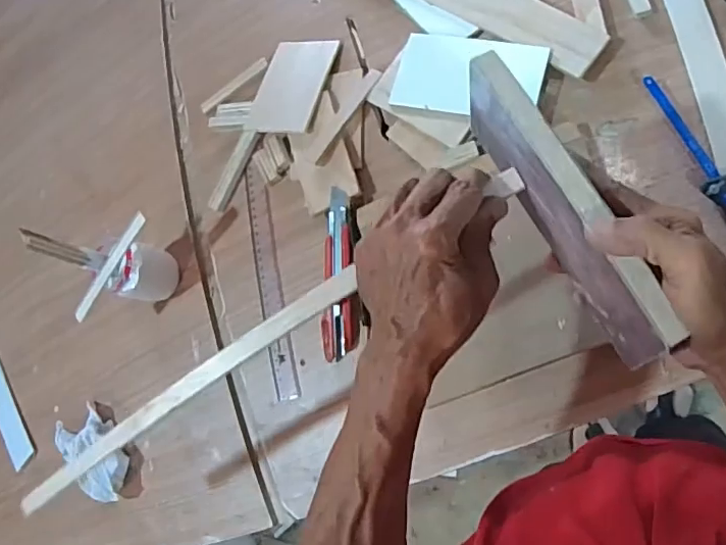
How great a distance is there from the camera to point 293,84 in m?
0.706

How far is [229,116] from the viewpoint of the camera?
2.403 feet

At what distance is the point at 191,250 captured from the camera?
0.737 metres

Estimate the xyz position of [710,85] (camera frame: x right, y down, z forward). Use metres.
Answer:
(0.332, -0.193, 0.531)

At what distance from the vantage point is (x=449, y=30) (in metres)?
0.634

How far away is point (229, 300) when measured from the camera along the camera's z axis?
2.341 ft

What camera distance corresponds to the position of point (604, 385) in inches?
21.25

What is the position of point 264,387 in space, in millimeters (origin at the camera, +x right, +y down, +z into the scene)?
(-109, 122, 669)

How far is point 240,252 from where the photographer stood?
71.3 centimetres

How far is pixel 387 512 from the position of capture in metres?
0.372

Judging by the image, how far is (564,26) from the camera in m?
0.584

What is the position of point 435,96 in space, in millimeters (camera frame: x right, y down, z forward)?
(70, -182, 631)
